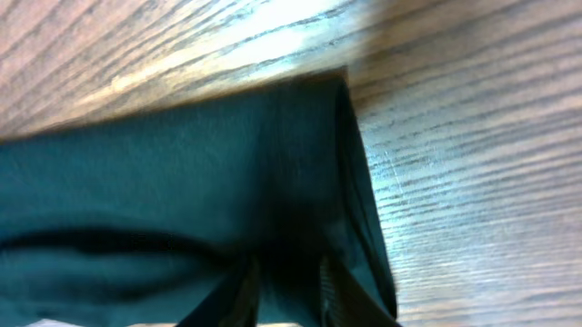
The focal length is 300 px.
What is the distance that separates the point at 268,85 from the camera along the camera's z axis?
0.113m

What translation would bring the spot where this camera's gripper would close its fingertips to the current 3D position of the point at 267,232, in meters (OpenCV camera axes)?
(-0.010, -0.001, 0.047)

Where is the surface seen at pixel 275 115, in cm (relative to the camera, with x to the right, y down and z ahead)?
(-0.5, -1.8, 11.4)

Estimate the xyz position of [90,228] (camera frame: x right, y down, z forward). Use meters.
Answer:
(-0.116, 0.039, 0.171)

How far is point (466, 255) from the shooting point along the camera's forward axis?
0.449ft

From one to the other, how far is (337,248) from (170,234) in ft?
0.293

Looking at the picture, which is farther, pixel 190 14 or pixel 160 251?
pixel 160 251

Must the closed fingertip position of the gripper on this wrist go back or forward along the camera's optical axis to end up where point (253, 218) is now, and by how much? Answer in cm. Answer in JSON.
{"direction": "forward", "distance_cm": 4.6}

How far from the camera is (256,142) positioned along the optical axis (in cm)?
12.1

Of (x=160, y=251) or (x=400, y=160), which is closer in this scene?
(x=400, y=160)

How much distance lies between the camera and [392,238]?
14.0 cm

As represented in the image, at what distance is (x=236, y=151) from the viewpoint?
12.5 centimetres

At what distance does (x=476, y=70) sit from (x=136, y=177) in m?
0.149

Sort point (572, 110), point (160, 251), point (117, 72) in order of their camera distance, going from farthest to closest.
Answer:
point (160, 251) → point (117, 72) → point (572, 110)

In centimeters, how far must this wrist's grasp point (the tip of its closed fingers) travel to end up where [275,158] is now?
4.6

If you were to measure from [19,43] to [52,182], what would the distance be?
2.79 inches

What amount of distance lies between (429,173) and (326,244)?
0.055 meters

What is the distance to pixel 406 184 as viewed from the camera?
4.86 inches

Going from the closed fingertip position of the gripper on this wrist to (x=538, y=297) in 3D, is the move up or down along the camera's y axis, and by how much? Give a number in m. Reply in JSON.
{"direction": "down", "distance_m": 0.031}

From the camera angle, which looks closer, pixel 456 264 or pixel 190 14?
pixel 190 14

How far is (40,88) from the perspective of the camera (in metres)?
0.136

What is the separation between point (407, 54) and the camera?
97 mm

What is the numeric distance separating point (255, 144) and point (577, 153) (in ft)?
0.382

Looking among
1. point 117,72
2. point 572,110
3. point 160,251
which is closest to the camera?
point 572,110

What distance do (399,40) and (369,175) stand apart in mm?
53

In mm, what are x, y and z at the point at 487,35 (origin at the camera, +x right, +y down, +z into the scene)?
(61, -39, 90)

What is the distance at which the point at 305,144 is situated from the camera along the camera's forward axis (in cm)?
11.6
